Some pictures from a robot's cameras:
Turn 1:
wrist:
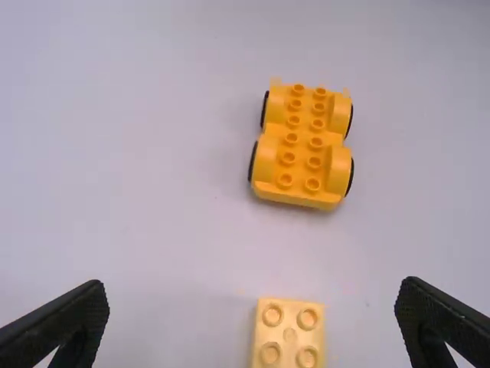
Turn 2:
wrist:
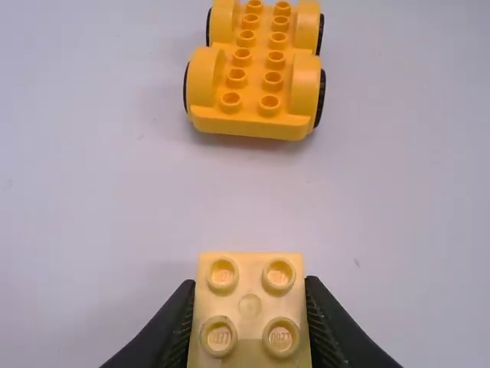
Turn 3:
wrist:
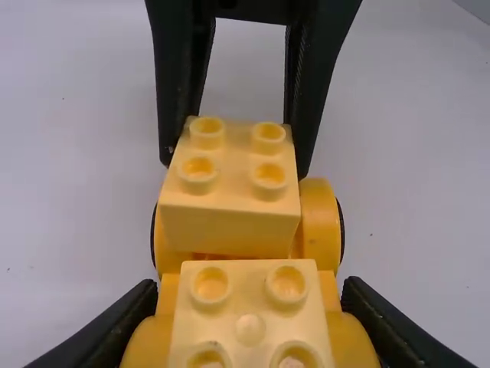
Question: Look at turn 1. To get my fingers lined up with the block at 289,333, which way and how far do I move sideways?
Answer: 1.7 cm right

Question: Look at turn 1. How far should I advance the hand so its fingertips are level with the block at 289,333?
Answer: 2.3 cm

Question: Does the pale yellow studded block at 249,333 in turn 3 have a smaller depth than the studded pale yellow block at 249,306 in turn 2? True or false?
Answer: true

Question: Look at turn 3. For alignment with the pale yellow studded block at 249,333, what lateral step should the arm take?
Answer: 0.1 cm left

